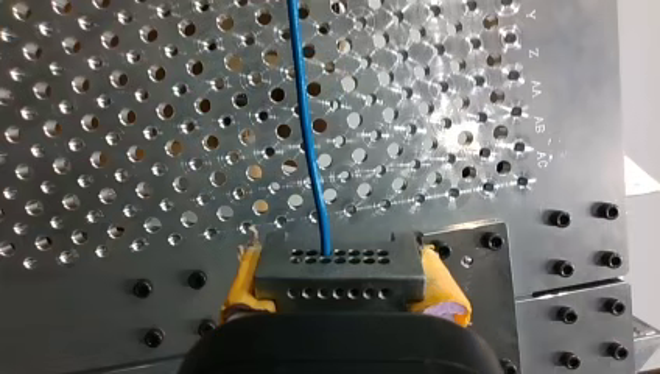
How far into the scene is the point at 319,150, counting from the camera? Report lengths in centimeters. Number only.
26
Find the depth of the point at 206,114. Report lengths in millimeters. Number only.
253
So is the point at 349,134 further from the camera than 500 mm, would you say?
No.
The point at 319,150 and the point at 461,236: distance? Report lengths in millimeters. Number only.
95
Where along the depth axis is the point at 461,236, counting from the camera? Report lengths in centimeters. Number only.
27
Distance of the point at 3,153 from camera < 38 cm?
Yes.
